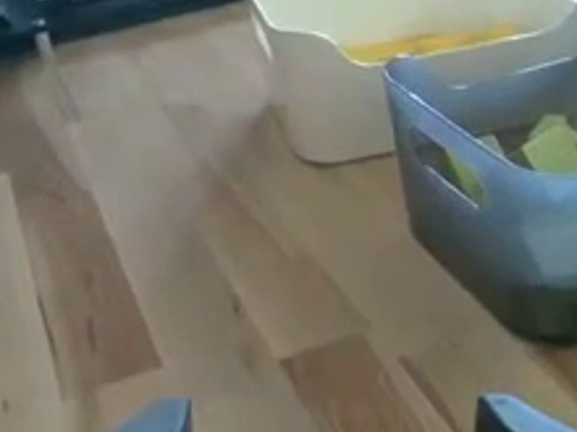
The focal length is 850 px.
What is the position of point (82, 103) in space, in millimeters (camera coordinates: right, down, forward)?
(-145, -78, 602)

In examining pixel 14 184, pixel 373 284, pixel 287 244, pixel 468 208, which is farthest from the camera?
pixel 14 184

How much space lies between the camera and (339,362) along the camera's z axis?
1.112ft

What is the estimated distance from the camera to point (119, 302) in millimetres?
389

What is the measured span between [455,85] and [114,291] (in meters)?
0.216

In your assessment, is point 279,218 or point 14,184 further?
point 14,184

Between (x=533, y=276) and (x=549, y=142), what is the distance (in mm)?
95

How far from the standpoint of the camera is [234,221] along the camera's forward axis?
44.0 centimetres

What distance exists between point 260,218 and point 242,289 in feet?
0.201

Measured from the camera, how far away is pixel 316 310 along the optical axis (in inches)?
14.54

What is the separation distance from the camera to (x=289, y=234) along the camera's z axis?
16.72 inches

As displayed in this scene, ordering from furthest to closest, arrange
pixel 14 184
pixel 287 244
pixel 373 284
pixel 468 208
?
1. pixel 14 184
2. pixel 287 244
3. pixel 373 284
4. pixel 468 208

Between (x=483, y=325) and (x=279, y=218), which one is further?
(x=279, y=218)

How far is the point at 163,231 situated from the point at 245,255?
5.2cm

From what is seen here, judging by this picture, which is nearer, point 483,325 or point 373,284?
point 483,325

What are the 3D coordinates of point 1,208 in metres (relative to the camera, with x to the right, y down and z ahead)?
(-0.164, -0.004, 0.483)

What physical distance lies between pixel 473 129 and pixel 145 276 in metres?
0.176

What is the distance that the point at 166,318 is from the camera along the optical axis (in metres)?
0.376

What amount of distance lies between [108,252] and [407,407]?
0.602 ft

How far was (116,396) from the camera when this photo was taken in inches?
13.14

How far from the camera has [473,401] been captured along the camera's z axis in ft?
1.027

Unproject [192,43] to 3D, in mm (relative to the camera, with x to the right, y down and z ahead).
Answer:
(-76, -135, 683)

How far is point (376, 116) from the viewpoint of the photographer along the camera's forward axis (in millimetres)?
474
